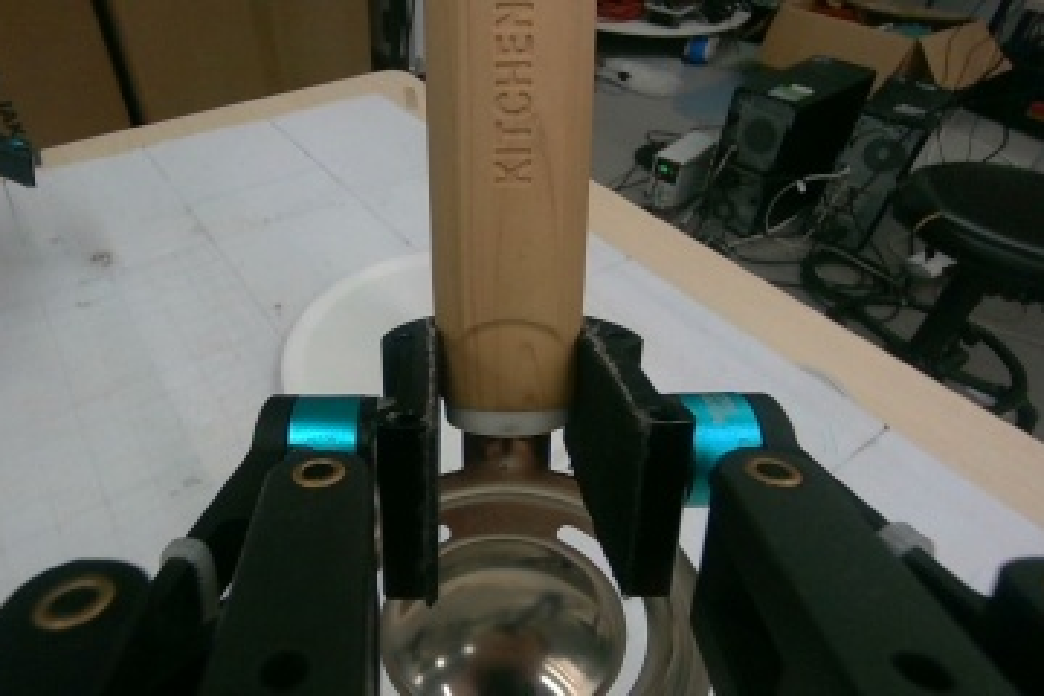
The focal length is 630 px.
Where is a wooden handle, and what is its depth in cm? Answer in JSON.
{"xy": [511, 47], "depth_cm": 8.8}
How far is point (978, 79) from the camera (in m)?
2.094
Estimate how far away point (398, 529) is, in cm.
7.7
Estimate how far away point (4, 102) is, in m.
1.694
